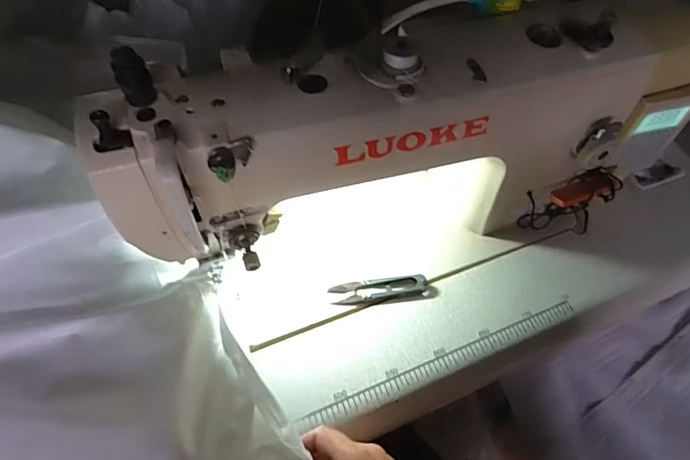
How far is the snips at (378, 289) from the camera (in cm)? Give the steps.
Edges: (328, 293), (428, 280)
Actual span ≈ 10.4 cm
Apparent span = √((428 − 328)² + (293 − 280)²) = 101 px
Focal length ≈ 450 px
Depth = focal length × actual span / apparent span = 450 × 10.4 / 101 = 46.3 cm
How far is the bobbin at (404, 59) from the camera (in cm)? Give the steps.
Edges: (382, 58), (421, 58)
Actual span ≈ 2.8 cm
Apparent span = 421 − 382 = 39 px
Depth = focal length × actual span / apparent span = 450 × 2.8 / 39 = 32.3 cm
